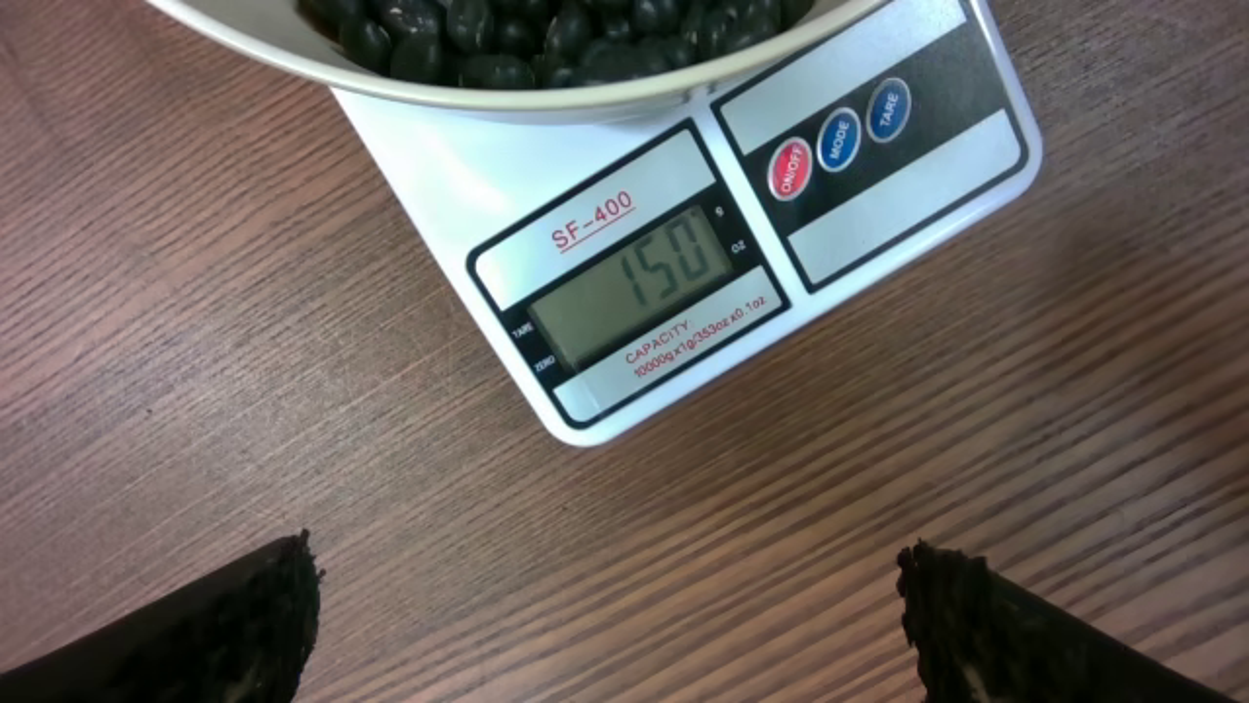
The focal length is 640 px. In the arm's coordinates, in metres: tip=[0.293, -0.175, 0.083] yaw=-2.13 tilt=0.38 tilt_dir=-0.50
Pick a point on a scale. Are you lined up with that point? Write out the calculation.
Scale: at (857, 176)
Where the gripper would land: (630, 441)
Error right in the image ≈ 0.058 m
Error up in the image ≈ 0.074 m
Image right, in the arm's axes = (cos(yaw), sin(yaw)) = (cos(-2.13), sin(-2.13)) = (-0.531, -0.848)
Image up, in the arm's axes = (-sin(yaw), cos(yaw)) = (0.848, -0.531)
Move = error right × image right + error up × image up = 0.058 × (-0.531, -0.848) + 0.074 × (0.848, -0.531) = (0.032, -0.088) m
New position = tip + move = (0.293, -0.175) + (0.032, -0.088) = (0.325, -0.263) m
Distance to move = √(0.032² + (-0.088)²) = 0.094 m
Lined up (within 0.02 m)? 0.094 ≥ 0.02, so no
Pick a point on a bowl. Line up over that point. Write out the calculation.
Bowl: at (584, 98)
Where the gripper would land: (630, 441)
Error right in the image ≈ -0.005 m
Error up in the image ≈ 0.066 m
Image right, in the arm's axes = (cos(yaw), sin(yaw)) = (cos(-2.13), sin(-2.13)) = (-0.531, -0.848)
Image up, in the arm's axes = (-sin(yaw), cos(yaw)) = (0.848, -0.531)
Move = error right × image right + error up × image up = -0.005 × (-0.531, -0.848) + 0.066 × (0.848, -0.531) = (0.059, -0.031) m
New position = tip + move = (0.293, -0.175) + (0.059, -0.031) = (0.352, -0.206) m
Distance to move = √(0.059² + (-0.031)²) = 0.067 m
Lined up already (within 0.02 m)? 0.067 ≥ 0.02, so no
